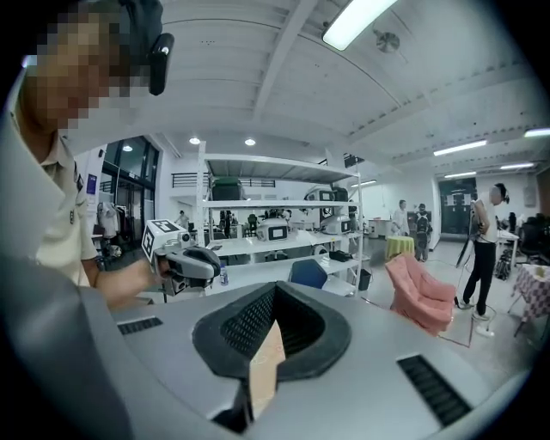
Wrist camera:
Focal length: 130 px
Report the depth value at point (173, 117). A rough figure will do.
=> It's about 1.41 m away.
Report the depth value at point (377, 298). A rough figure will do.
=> It's about 1.56 m away.
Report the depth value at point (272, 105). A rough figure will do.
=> It's about 1.58 m away.
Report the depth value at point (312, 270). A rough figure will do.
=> It's about 1.33 m away.
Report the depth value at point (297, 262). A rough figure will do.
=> It's about 1.34 m away.
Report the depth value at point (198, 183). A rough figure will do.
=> It's about 1.00 m away.
